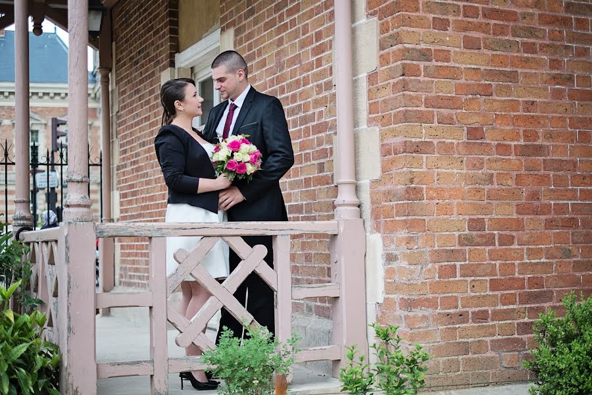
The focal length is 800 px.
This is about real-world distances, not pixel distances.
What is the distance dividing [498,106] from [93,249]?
102 inches

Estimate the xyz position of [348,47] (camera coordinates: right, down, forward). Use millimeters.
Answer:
(327, -936, 5004)

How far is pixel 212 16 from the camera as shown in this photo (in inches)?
314

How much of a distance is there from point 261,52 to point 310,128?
1.15 metres

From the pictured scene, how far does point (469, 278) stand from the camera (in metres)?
4.81

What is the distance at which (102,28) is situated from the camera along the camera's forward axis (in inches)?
419

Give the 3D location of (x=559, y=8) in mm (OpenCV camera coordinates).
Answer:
(1727, -1235, 5246)

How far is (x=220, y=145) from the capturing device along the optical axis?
4.79 meters

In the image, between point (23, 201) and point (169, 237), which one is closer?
point (169, 237)

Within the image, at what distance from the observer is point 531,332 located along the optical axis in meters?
4.99

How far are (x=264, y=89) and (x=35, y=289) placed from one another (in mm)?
2369

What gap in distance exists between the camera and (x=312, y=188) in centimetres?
574

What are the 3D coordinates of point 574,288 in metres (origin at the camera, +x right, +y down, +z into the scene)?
(1.80, 0.59, 5.17)

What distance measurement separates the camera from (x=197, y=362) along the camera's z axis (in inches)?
178

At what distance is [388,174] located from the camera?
482cm

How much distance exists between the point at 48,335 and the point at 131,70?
5824 millimetres

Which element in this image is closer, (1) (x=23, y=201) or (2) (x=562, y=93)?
(2) (x=562, y=93)

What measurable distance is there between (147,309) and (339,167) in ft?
14.8

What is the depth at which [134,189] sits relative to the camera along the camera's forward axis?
32.7 ft

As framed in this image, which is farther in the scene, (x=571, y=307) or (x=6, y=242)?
(x=6, y=242)

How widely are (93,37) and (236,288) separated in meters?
6.40
